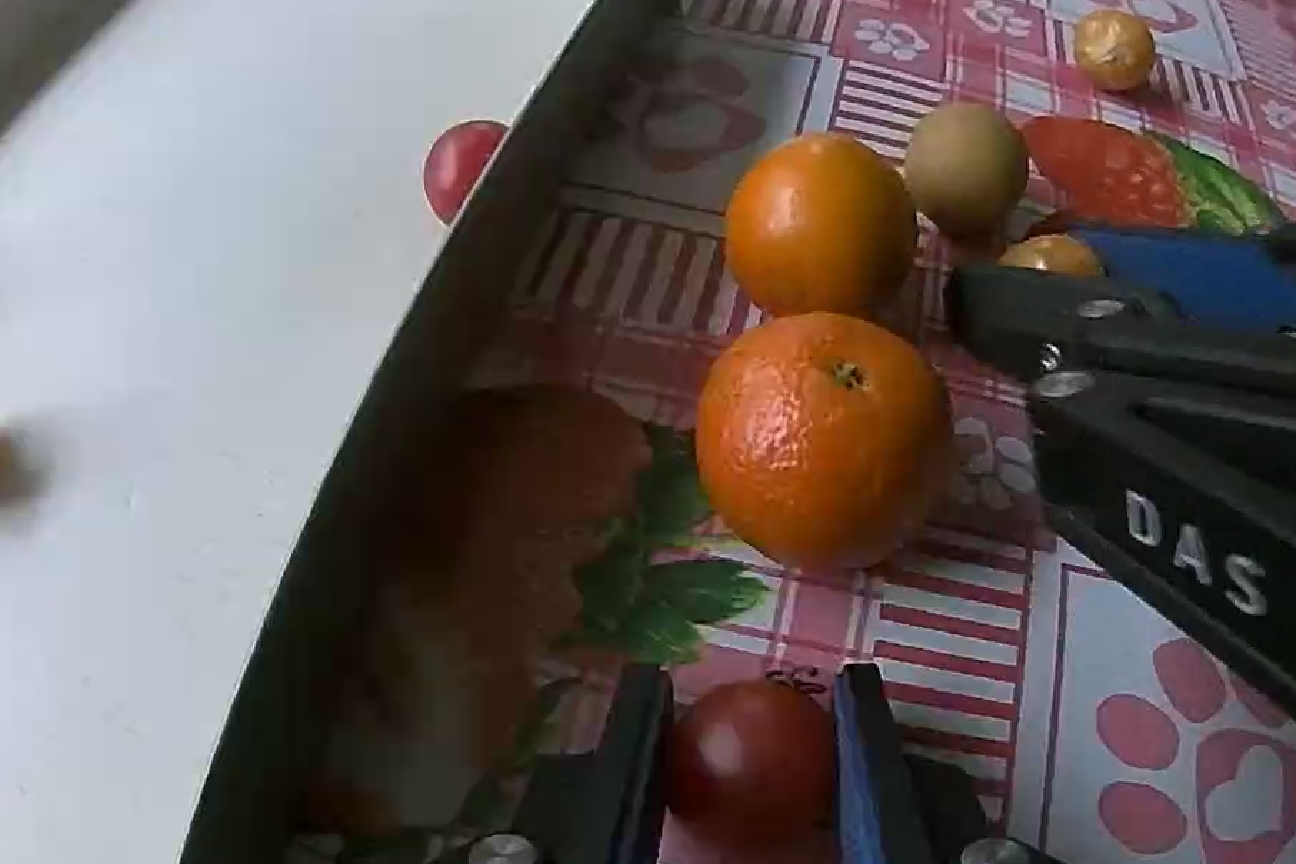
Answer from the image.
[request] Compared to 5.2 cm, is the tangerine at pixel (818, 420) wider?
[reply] no
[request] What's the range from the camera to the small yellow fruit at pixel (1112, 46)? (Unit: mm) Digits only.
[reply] 201
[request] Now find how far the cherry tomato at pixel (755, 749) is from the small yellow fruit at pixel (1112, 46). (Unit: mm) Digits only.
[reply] 198
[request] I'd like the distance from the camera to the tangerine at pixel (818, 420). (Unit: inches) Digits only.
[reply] 4.7
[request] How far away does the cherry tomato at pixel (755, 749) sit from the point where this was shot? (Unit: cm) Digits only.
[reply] 10.9
